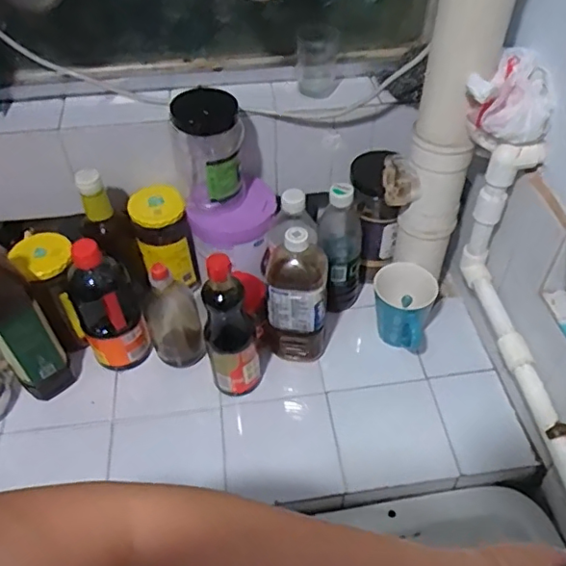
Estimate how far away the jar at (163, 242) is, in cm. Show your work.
Edge pixels: (167, 184), (185, 285)
Actual size ≈ 15.5 cm
Size in pixels = √((185 − 167)² + (285 − 184)²) = 103 px
Focal length ≈ 560 px
Distance from the camera = focal length × actual size / size in pixels = 560 × 15.5 / 103 = 84.3 cm
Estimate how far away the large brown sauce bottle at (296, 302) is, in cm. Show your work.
Edge pixels: (296, 226), (296, 361)
Actual size ≈ 18.6 cm
Size in pixels = 361 − 226 = 135 px
Distance from the camera = focal length × actual size / size in pixels = 560 × 18.6 / 135 = 77.2 cm
